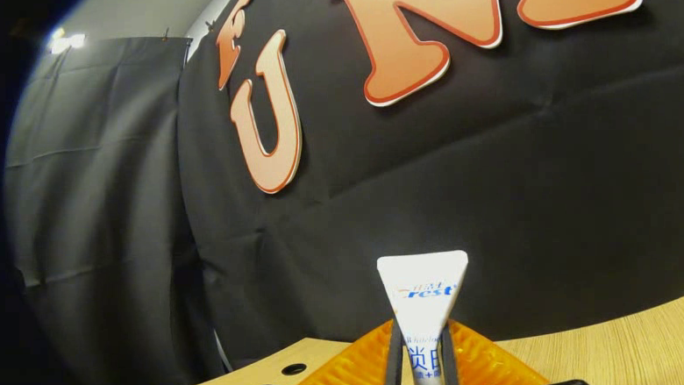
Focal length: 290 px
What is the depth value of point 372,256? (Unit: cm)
39.7 cm
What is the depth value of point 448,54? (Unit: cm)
25.8 cm
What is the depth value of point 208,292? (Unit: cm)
71.6 cm
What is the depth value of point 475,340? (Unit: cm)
9.8 cm
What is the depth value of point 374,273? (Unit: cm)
39.9 cm
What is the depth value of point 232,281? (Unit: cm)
69.1 cm
